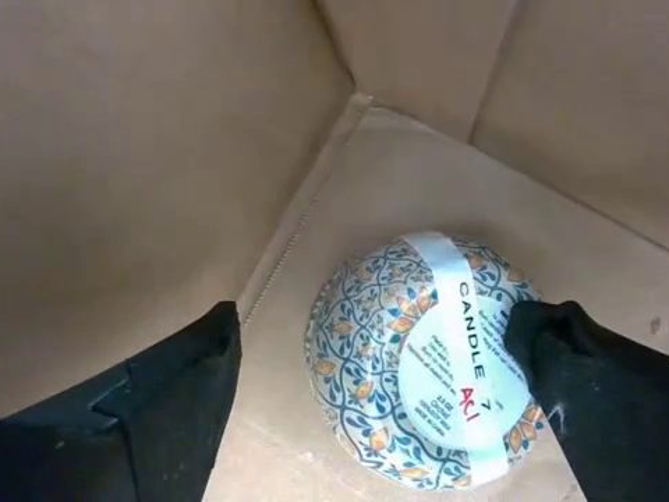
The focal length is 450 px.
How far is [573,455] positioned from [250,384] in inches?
3.78

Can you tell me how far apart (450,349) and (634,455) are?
0.043 m

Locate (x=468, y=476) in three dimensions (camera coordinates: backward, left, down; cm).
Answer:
(-10.5, -3.2, 5.3)

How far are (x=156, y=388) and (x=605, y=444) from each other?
7.4cm

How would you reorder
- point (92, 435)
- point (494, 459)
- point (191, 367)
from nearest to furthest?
point (92, 435)
point (191, 367)
point (494, 459)

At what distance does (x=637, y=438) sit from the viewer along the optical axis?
2.68 inches

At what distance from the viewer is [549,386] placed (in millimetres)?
92

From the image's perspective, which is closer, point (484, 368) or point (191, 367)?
point (191, 367)

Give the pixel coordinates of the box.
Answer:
(89, 140)

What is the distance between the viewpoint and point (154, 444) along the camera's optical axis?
0.065m

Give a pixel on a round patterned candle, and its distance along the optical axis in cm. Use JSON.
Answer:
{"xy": [424, 354], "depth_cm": 10.6}

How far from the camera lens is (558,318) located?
9.3 cm

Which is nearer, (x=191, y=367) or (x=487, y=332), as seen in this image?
(x=191, y=367)

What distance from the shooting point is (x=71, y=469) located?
0.162ft

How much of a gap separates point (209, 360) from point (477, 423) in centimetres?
6.5

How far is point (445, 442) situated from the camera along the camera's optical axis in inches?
4.16

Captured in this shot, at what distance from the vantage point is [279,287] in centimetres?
14.4

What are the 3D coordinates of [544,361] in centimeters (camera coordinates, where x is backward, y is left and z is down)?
(-9.4, -4.5, 2.4)

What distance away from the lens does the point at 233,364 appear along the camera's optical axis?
0.307 feet
